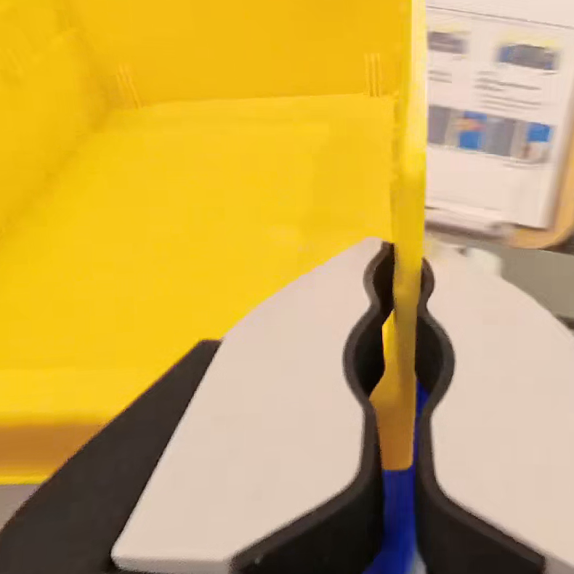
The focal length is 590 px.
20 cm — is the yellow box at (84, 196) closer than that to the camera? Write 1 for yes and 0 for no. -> 0
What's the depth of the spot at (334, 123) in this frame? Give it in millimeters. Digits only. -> 337
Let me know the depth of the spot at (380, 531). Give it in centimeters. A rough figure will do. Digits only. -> 8
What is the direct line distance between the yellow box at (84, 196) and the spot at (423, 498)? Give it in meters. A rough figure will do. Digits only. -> 0.28
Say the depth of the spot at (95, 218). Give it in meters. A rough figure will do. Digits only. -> 0.30
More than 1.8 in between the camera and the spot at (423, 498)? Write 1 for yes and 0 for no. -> 1
